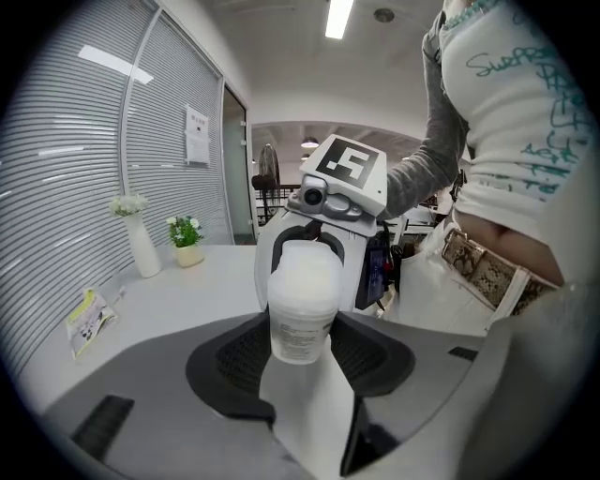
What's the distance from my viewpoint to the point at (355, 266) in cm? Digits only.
12
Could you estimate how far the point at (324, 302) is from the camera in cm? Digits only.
8
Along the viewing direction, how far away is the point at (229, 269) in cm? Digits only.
45
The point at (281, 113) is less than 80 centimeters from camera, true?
no
